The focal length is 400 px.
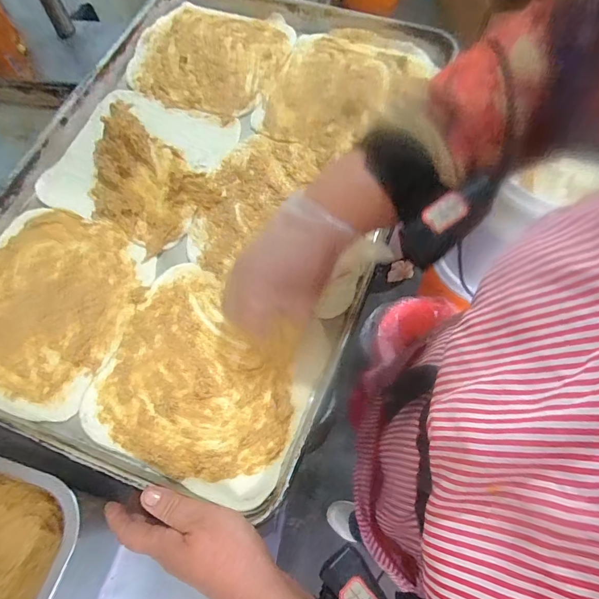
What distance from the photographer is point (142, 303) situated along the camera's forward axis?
0.398m

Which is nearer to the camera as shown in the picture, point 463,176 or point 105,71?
point 463,176

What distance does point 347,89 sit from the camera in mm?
528

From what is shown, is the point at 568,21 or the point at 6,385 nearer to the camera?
the point at 568,21

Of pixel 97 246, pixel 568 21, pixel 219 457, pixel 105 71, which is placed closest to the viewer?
pixel 568 21

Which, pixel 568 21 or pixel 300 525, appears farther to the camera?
pixel 300 525

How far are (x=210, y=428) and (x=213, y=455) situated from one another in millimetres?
23

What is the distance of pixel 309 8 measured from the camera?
578mm

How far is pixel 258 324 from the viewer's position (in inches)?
12.74

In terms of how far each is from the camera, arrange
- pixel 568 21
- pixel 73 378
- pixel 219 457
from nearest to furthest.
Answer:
pixel 568 21
pixel 219 457
pixel 73 378

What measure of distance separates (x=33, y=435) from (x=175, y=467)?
121 millimetres

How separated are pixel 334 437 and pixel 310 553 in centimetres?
35.5

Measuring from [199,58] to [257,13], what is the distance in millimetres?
110

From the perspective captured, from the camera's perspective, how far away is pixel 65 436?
34.4 centimetres

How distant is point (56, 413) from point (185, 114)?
0.368m

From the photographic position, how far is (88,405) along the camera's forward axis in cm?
34.7

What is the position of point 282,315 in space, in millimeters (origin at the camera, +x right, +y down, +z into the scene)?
(-14, 15, 321)

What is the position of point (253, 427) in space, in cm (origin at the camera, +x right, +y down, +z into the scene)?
(-4.1, 11.6, 33.8)

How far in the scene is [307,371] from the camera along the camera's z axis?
36.2 centimetres

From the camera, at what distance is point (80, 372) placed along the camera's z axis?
0.362 metres

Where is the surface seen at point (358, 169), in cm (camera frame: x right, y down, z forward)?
(4.1, -8.7, 29.6)

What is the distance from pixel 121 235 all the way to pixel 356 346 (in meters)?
0.833

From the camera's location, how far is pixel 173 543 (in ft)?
0.838
